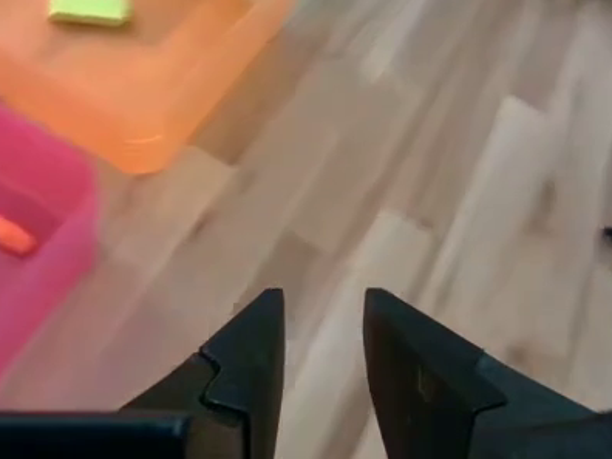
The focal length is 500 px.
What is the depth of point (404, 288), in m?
0.289
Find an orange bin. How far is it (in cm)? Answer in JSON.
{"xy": [122, 85], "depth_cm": 31.1}
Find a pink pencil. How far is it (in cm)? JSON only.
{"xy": [2, 231], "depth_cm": 24.9}
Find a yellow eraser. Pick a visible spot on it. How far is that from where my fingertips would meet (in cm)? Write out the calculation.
Where the fingertips would meet: at (333, 315), depth ≈ 11.0 cm
Yellow eraser: at (91, 8), depth ≈ 32.1 cm
Ahead = object depth - fingertip depth = 32.1 - 11.0 = 21.1 cm
Right of the fingertips ≈ -13.6 cm
Down from the fingertips ≈ -16.1 cm
Straight-line distance = √(ahead² + right² + down²) = √(21.1² + (-13.6)² + (-16.1)²) = 29.8 cm
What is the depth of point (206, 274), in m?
0.271
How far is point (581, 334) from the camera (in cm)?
29.6
